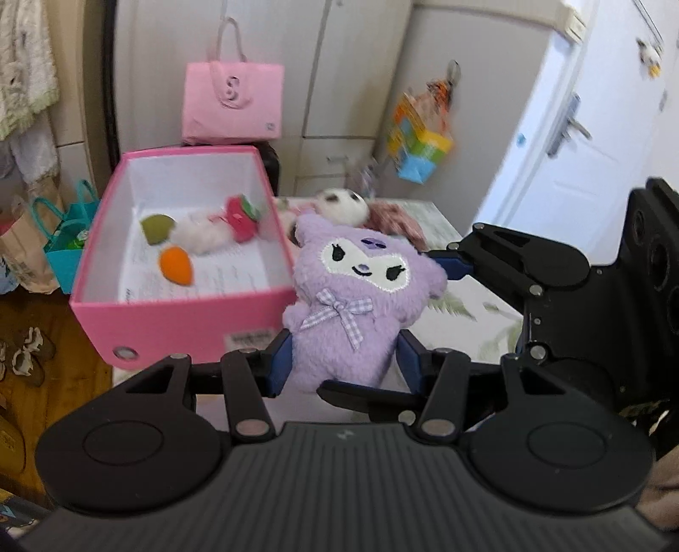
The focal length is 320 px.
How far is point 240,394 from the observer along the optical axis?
7.5 cm

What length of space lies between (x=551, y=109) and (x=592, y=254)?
104.1cm

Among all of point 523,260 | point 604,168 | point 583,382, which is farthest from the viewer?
point 604,168

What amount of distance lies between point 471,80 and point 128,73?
1068mm

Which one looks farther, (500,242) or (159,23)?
(159,23)

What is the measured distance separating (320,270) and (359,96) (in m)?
1.18

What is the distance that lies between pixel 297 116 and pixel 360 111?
10.58 inches

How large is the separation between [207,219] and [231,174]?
0.10 metres

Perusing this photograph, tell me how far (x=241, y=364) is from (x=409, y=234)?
40.3 cm

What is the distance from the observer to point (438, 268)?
6.92 inches

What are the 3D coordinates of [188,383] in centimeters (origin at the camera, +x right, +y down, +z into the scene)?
(-4.5, 3.5, 7.9)

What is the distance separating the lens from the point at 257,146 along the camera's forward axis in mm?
956

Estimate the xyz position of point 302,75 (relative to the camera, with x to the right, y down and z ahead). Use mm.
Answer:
(-145, -660, 971)

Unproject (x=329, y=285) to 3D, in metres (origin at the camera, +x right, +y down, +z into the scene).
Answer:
(-0.007, 0.011, 0.152)

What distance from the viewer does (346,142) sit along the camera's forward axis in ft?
4.15

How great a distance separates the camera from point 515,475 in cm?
4.3

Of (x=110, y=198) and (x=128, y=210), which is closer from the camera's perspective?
(x=110, y=198)

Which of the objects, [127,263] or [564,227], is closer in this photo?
[127,263]

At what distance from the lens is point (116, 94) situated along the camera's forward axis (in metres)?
0.70

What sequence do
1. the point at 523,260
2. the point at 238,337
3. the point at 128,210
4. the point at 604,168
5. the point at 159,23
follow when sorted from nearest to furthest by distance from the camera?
the point at 523,260, the point at 238,337, the point at 128,210, the point at 159,23, the point at 604,168

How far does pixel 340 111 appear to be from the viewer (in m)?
1.14

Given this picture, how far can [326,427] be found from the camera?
0.06 metres

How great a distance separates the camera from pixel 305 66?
3.122ft
